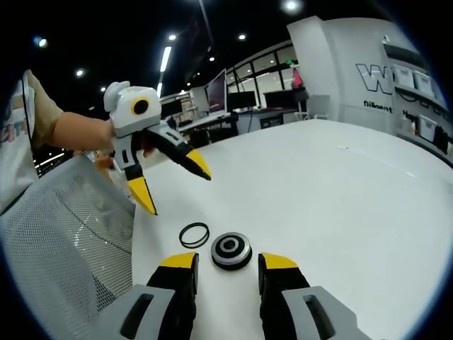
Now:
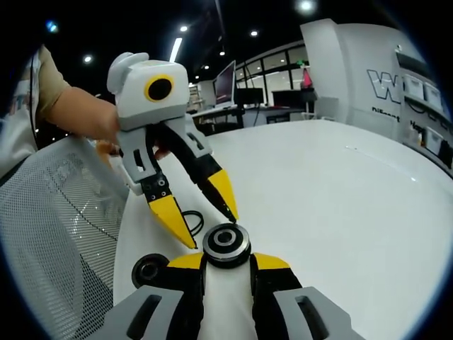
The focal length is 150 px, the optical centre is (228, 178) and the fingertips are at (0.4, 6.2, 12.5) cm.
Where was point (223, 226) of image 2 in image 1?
[227, 235]
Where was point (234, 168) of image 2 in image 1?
[232, 177]
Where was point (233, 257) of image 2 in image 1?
[236, 261]
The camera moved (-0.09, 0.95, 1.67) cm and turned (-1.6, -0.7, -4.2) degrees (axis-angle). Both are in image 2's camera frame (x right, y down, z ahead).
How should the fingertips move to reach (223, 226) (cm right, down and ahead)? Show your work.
Same point in image 1: (227, 235)
Lens distortion: small
With the camera's turn undone = (227, 235) rotated by (1.6, 0.7, 4.2) degrees = (225, 230)
Parallax in y = 230 - 226 = 4 px, too small to triangulate
Depth by eye ≈ 13.3 cm
Right of the camera = (x - centre x) · depth / focal length = (223 - 228) · 13.3 / 150 = -0.4 cm
Down from the camera = (y - centre y) · depth / focal length = (226 - 178) · 13.3 / 150 = 4.3 cm
From the fingertips = (right, down, depth) - fingertips = (-0.4, 4.3, 13.3) - (0.4, 6.2, 12.5) = (-0.8, -1.9, 0.8) cm
Would the fingertips close on that exact spot? no
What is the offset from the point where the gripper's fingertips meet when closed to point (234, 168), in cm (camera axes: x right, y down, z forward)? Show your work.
Same point in image 1: (232, 177)
Lens distortion: small
With the camera's turn undone = (232, 177) rotated by (1.6, 0.7, 4.2) degrees = (234, 173)
Parallax in y = 173 - 168 = 5 px, too small to triangulate
Depth by eye ≈ 28.6 cm
Right of the camera = (x - centre x) · depth / focal length = (234 - 228) · 28.6 / 150 = 1.1 cm
Down from the camera = (y - centre y) · depth / focal length = (168 - 178) · 28.6 / 150 = -1.9 cm
From the fingertips = (right, down, depth) - fingertips = (1.1, -1.9, 28.6) - (0.4, 6.2, 12.5) = (0.7, -8.1, 16.1) cm
Would the fingertips close on that exact spot? no
